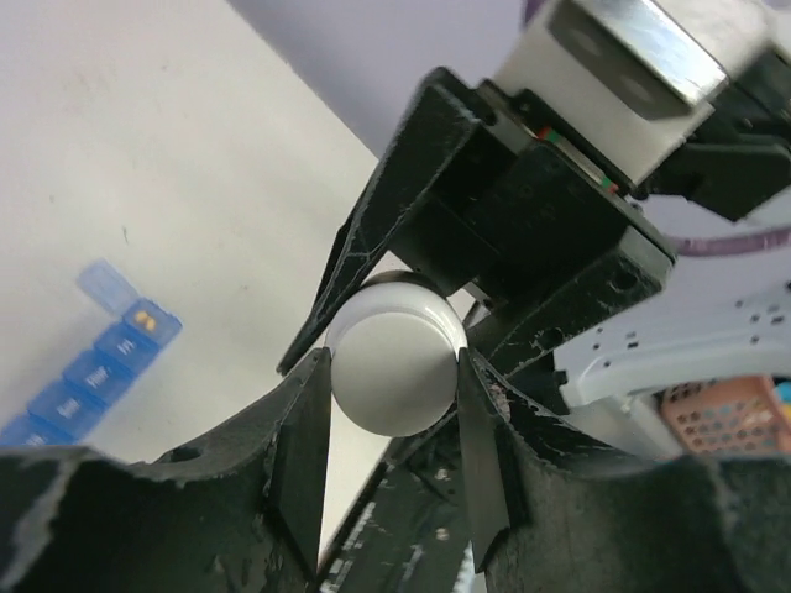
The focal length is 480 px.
the bright-blue pill organiser at (99,371) offset left or right of the fingertips = left by 20.9cm
the orange pill at (148,323) side-to-side offset relative to the gripper = left by 19.3cm
the orange pill at (148,323) along-axis offset from the fingertips = 14.2cm
